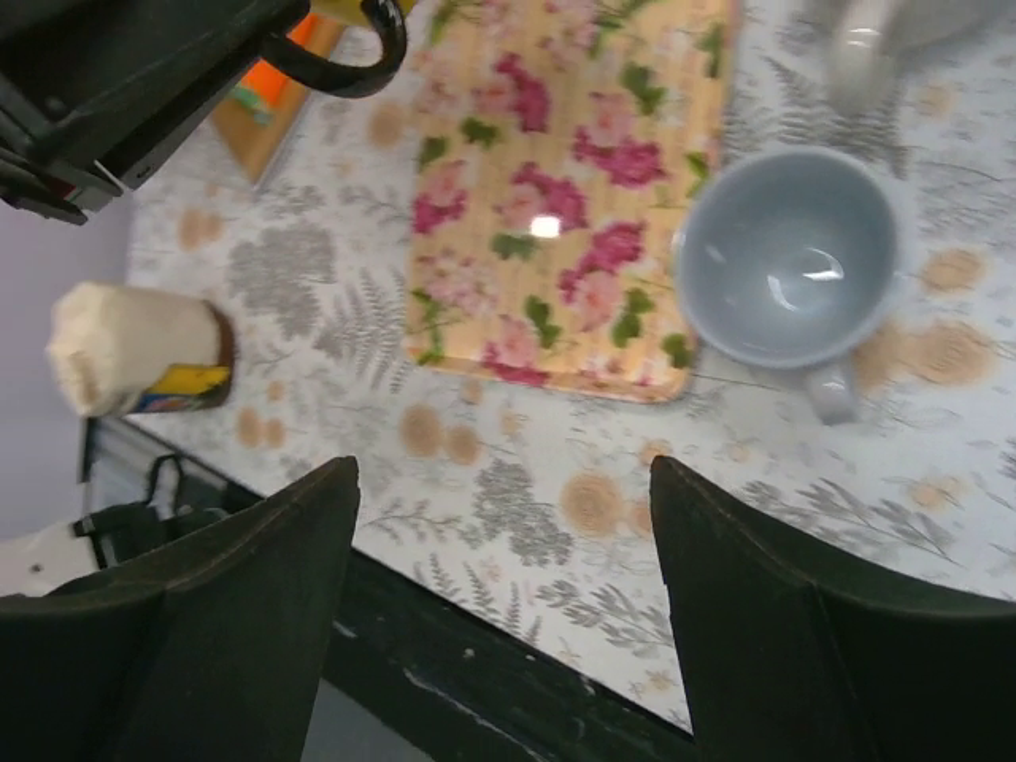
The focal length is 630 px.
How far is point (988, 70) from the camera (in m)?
0.279
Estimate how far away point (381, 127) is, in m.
0.484
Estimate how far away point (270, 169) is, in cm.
55.4
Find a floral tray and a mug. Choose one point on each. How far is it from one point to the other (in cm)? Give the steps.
Floral tray: at (569, 111), depth: about 38.9 cm
Mug: at (788, 245), depth: about 29.8 cm
Offset in the image plane: about 14.2 cm
Depth offset = 38.9 - 29.8 = 9.1 cm
Straight-line distance = sqrt(offset in the image plane^2 + depth offset^2) = sqrt(14.2^2 + 9.1^2) = 16.9 cm
